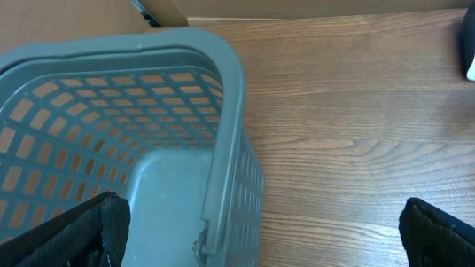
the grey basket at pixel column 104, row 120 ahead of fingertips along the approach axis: 28.1 cm
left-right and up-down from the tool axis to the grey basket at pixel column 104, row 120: left by 22.0 cm, then down by 11.9 cm
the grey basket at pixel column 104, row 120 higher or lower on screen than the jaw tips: higher
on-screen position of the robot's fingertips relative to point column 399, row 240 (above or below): above
